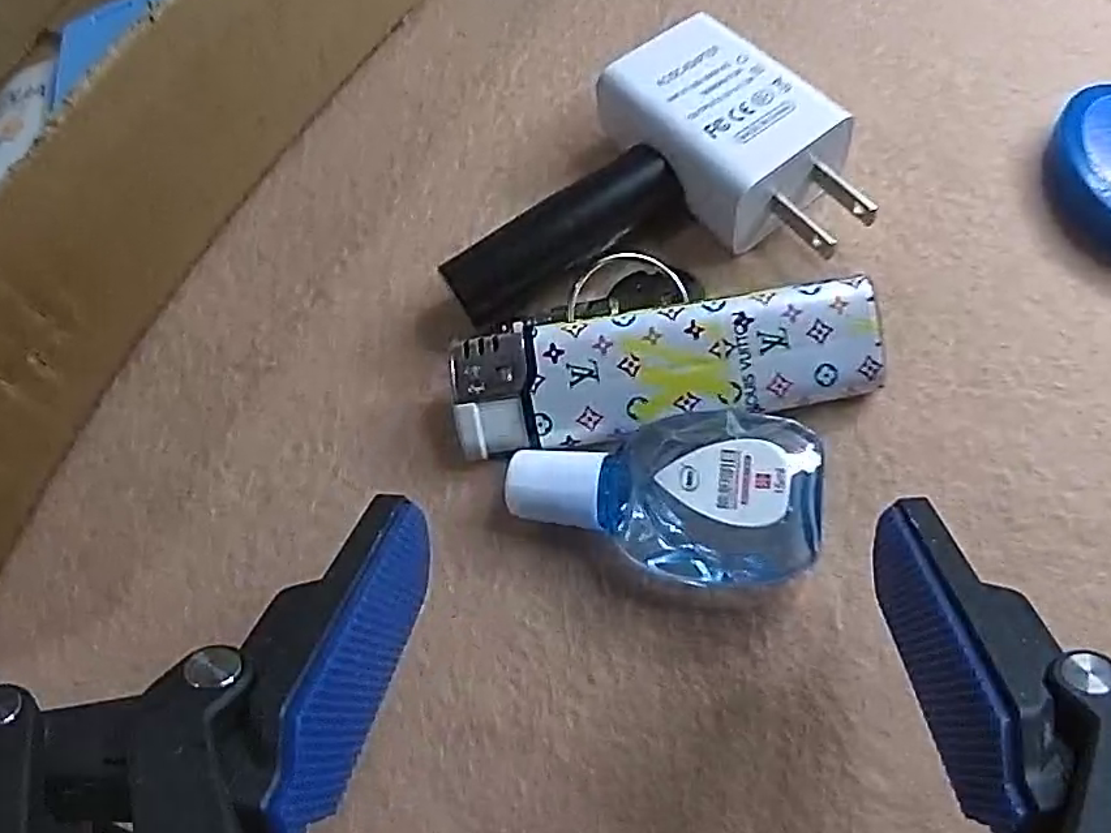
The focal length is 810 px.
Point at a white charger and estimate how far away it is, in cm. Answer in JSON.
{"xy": [749, 138], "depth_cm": 15.8}
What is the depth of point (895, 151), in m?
0.184
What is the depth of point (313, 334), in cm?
16.6
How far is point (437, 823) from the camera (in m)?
0.117
